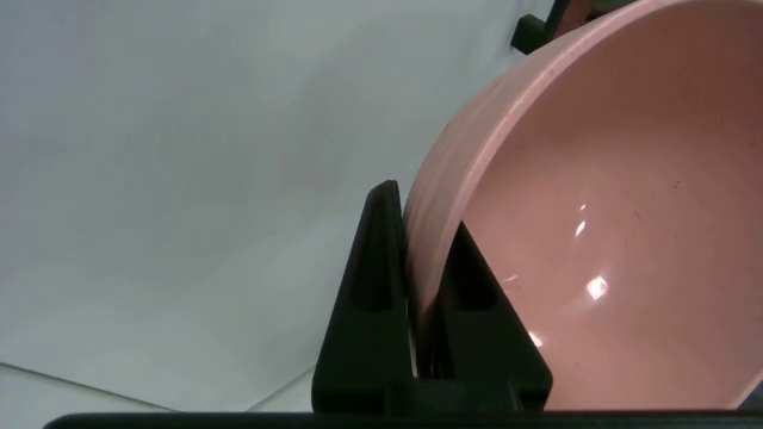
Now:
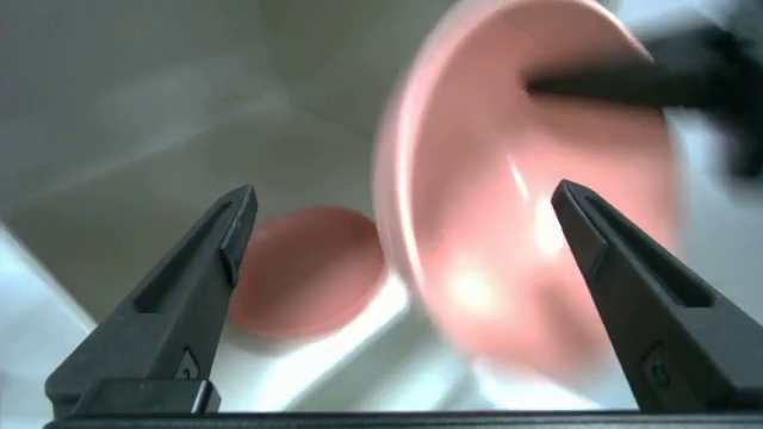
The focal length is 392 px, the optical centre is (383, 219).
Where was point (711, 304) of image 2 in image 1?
on the gripper
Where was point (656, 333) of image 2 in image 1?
on the gripper
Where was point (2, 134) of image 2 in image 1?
out of view
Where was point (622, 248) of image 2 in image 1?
on the gripper
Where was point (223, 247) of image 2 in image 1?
on the gripper
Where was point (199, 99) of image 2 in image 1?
out of view
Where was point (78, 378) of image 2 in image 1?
on the gripper
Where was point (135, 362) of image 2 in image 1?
on the gripper
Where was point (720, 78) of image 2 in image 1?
out of view
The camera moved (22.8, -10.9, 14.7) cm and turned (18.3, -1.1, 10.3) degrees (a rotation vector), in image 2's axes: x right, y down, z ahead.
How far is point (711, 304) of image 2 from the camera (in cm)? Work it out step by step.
In image 1: it moves with the camera, so can't triangulate
Depth ≈ 8.7 cm
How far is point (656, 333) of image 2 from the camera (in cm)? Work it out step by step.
In image 1: it moves with the camera, so can't triangulate
Depth ≈ 9.0 cm
